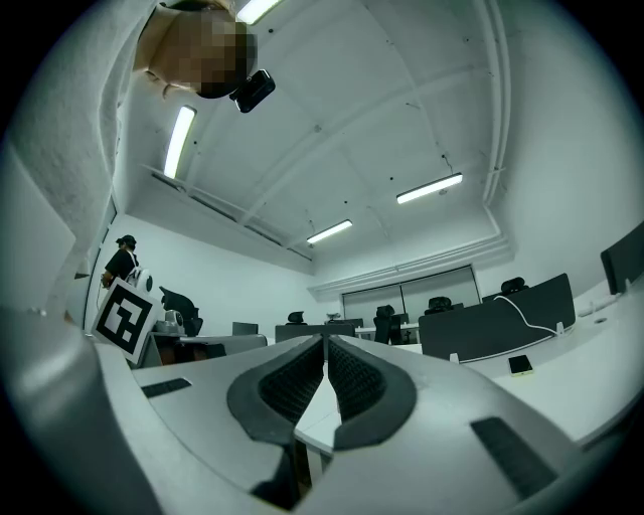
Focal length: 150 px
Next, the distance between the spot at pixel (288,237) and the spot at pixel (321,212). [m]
1.42 metres
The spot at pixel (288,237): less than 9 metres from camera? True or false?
True
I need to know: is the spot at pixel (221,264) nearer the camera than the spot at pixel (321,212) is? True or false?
True
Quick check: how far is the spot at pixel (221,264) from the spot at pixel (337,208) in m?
2.85 metres
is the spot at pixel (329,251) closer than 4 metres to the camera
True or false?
False
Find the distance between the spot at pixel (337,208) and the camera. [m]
3.41 metres
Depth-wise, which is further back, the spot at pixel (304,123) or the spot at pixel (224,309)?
The spot at pixel (224,309)
